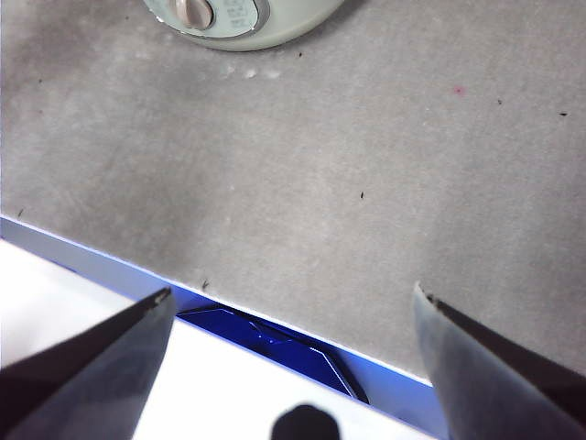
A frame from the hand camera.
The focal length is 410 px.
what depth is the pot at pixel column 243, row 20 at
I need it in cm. 35.7 cm.
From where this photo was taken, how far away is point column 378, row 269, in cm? 34.9 cm.
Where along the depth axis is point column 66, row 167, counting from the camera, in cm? 42.8 cm.
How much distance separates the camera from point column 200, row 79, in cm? 43.2 cm.
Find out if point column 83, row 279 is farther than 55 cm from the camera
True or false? False.
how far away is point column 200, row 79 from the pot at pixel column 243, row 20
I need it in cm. 9.6 cm.
